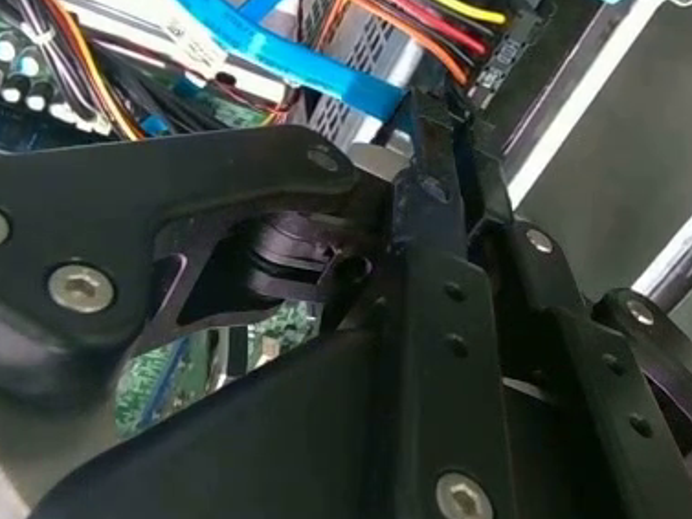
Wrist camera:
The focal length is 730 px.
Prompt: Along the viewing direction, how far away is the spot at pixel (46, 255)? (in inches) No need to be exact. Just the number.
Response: 3

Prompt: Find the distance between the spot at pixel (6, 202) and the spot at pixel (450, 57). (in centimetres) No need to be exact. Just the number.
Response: 10

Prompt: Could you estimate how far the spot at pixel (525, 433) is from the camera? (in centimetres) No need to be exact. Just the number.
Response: 9

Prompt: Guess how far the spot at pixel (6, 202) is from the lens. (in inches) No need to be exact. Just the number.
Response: 3

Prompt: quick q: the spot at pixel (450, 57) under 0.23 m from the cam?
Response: Yes.

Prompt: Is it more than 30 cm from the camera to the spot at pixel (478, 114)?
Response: No.

